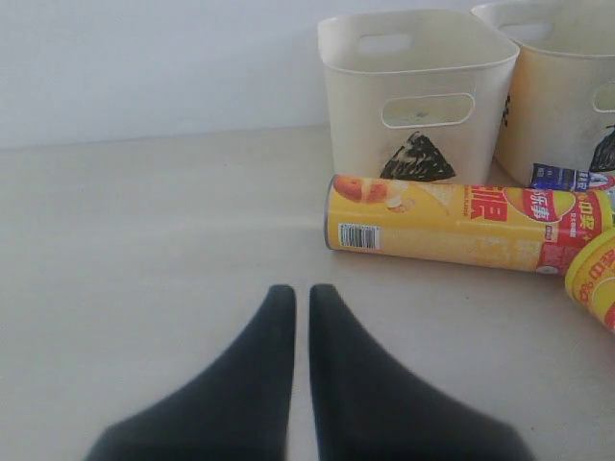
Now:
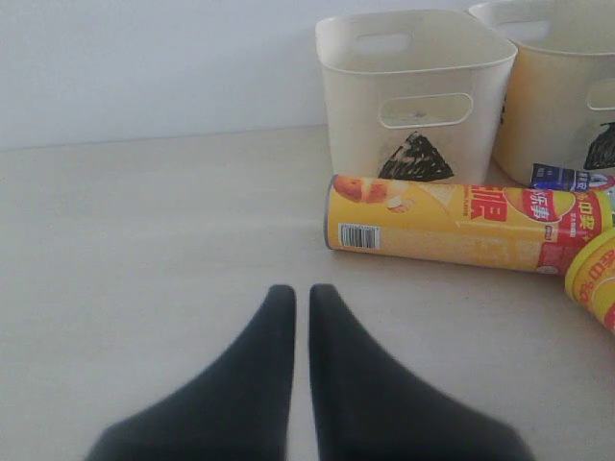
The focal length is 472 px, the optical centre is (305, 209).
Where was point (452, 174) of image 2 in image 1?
[453, 174]
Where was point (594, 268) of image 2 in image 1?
[594, 268]
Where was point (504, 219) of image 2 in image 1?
[504, 219]
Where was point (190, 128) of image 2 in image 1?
[193, 127]
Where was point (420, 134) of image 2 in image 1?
[422, 134]
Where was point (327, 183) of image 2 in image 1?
[327, 183]
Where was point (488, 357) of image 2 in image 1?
[488, 357]
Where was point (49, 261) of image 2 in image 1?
[51, 259]
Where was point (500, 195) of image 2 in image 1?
[500, 195]
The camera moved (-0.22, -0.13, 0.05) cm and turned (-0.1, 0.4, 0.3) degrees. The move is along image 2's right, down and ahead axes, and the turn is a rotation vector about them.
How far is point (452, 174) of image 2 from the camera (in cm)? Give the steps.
In image 1: (453, 174)
Lens distortion: small
With the camera's turn undone = (453, 174) rotated by (0.1, -0.4, -0.3) degrees = (449, 172)
Disparity in x = 449 − 452 = -3 px, too small to triangulate
Depth ≈ 47.2 cm
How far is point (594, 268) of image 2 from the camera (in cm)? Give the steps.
In image 1: (594, 268)
Lens distortion: small
With the camera's turn undone = (594, 268) rotated by (0.1, -0.4, -0.3) degrees = (590, 265)
Disparity in x = 590 − 594 = -4 px, too small to triangulate
Depth ≈ 33.1 cm
